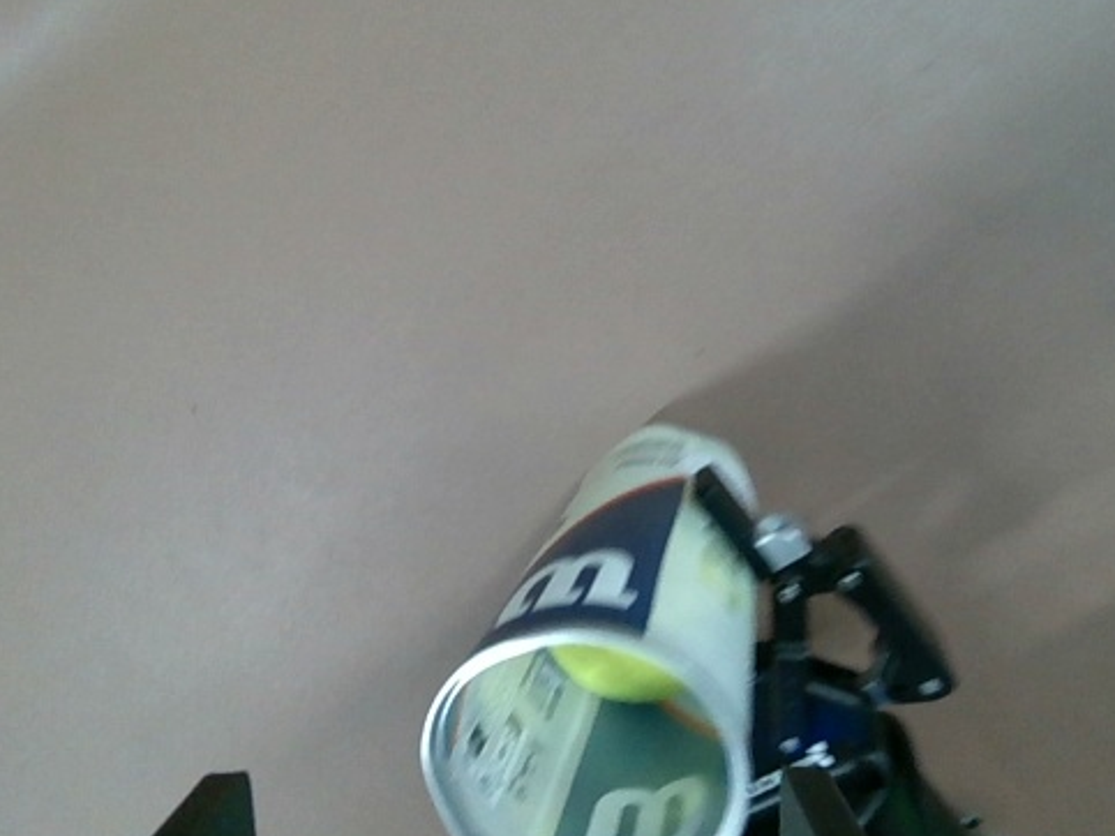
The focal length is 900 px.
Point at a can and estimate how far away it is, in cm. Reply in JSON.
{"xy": [585, 756], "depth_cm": 26.6}
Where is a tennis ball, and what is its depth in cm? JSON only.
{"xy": [615, 675], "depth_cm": 28.2}
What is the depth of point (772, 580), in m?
0.28
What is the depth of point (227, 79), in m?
0.39
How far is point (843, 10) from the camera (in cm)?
34.2
